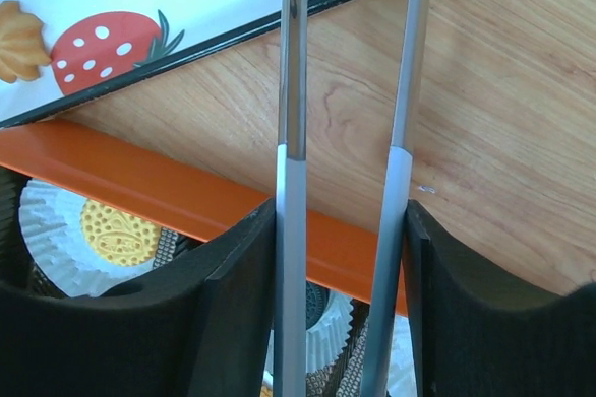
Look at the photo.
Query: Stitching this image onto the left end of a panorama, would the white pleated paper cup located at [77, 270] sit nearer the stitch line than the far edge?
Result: No
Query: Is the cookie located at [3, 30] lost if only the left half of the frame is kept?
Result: No
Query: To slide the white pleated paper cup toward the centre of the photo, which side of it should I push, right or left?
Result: Left
